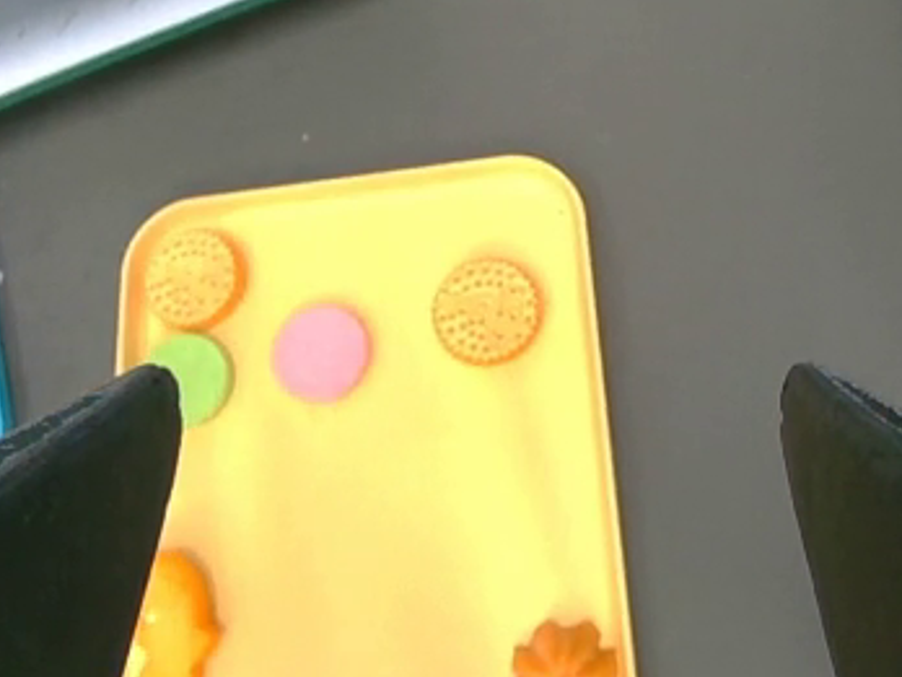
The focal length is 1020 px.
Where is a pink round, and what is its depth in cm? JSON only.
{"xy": [322, 351], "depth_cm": 46.0}
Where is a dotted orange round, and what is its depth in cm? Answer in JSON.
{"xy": [488, 304], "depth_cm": 45.4}
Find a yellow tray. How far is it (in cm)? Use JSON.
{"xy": [390, 533], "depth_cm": 43.2}
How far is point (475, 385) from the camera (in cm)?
44.8
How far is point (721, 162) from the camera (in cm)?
46.8
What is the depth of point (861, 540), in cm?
11.8
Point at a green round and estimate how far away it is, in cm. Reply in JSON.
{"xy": [200, 364], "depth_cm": 46.3}
